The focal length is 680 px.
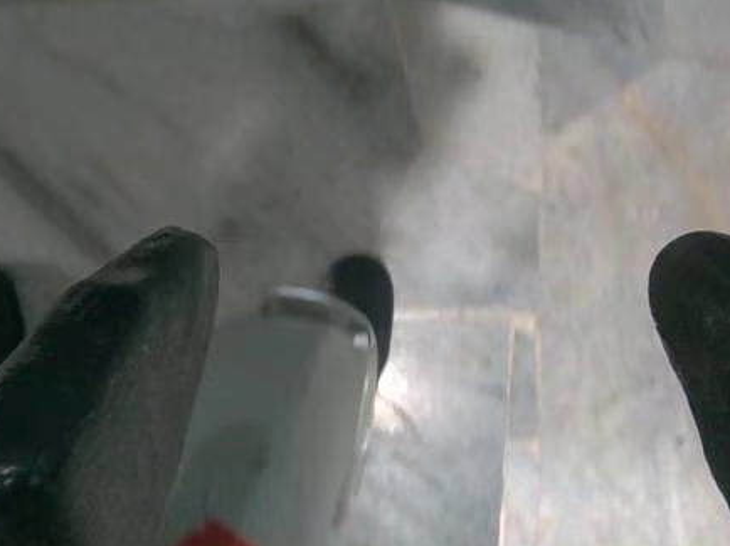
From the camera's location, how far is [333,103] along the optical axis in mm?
622

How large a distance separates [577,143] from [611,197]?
0.06 m

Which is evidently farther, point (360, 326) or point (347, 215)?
point (347, 215)

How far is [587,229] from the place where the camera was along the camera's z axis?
627mm

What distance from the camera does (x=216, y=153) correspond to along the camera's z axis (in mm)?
626

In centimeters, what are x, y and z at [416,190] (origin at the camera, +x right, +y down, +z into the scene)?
(4.7, -7.6, 62.5)

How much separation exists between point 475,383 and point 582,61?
1.045 ft

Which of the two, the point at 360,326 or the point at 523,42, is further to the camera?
the point at 523,42

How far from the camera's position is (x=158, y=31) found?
2.043 ft

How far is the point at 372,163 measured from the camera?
62.4 centimetres

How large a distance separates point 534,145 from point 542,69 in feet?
0.24

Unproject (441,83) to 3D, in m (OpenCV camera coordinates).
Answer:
(0.071, -0.177, 0.621)

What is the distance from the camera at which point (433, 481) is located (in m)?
0.64

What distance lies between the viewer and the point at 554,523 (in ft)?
2.11

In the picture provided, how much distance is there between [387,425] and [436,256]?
16.3 cm

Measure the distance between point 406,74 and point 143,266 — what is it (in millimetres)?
573

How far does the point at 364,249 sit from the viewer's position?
2.059 ft

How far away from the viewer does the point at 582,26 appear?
0.62 metres

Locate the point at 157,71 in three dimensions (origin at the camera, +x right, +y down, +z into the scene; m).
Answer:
(-0.194, -0.188, 0.624)

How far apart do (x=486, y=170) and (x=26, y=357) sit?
1.927ft
